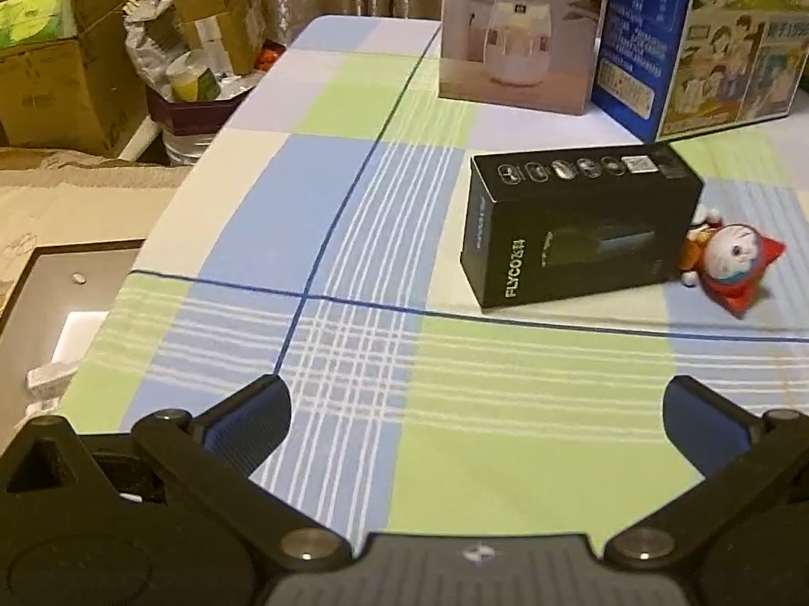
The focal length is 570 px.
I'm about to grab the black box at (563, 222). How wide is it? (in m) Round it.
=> 0.09 metres
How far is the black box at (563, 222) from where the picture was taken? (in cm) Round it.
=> 30 centimetres
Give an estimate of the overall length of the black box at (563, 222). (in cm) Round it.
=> 13 centimetres
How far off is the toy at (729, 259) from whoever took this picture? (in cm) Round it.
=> 32 centimetres
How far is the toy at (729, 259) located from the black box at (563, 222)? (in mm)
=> 113 millimetres
